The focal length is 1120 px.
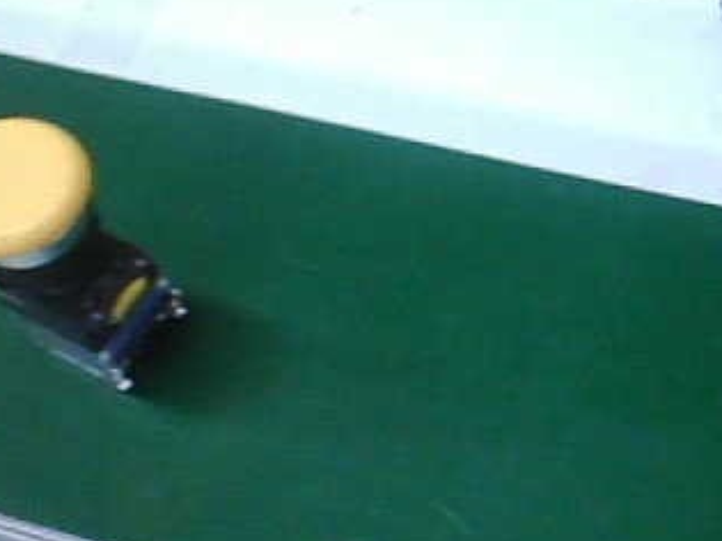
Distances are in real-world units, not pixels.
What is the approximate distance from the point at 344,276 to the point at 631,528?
0.362ft

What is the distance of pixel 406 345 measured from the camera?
1.035 feet

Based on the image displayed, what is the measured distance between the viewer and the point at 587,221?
328 millimetres

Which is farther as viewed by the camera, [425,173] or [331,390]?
[425,173]

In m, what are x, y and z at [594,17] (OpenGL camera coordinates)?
(0.096, 0.104, -0.459)

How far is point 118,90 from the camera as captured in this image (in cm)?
37.4

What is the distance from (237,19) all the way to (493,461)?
25.9 centimetres

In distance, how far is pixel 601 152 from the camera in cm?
42.5

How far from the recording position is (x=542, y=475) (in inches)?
11.42

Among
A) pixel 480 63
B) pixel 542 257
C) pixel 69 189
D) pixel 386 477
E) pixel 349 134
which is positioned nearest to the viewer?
pixel 69 189

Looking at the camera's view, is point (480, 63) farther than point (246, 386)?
Yes

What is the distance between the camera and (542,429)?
0.297 meters

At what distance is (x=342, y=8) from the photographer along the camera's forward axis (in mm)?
479

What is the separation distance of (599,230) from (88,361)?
148 millimetres

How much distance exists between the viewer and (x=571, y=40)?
455 millimetres

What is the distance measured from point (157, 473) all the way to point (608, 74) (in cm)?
24.4

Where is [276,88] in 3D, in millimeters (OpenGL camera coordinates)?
(-33, 73, -463)

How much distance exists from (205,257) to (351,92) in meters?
0.140

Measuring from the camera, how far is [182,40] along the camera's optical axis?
0.483 meters

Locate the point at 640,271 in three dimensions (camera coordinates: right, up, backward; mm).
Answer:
(80, 0, -317)

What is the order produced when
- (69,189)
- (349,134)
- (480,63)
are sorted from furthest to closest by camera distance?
(480,63) > (349,134) > (69,189)

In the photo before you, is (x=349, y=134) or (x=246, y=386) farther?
(x=349, y=134)

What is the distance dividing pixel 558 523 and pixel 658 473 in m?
0.030
